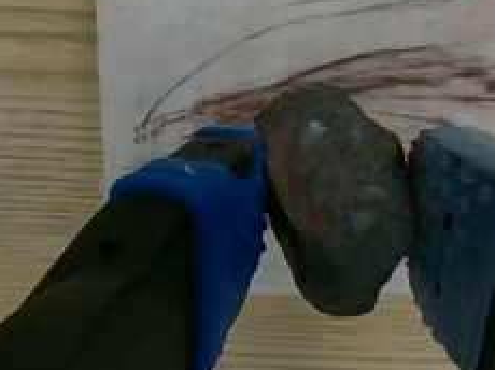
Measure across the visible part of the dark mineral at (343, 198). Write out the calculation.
Real size ≈ 2.1 cm
Edge pixels: (267, 210), (410, 188)
Size in the image = √((410 − 267)² + (210 − 188)²) = 145 px
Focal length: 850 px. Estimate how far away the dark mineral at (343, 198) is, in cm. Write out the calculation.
Distance from the camera = focal length × real size / size in the image = 850 × 2.1 / 145 = 12.3 cm
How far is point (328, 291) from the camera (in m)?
0.121
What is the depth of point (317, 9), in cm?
11.2
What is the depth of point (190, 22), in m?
0.113
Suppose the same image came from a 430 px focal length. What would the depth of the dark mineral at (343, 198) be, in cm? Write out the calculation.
Distance from the camera = focal length × real size / size in the image = 430 × 2.1 / 145 = 6.2 cm
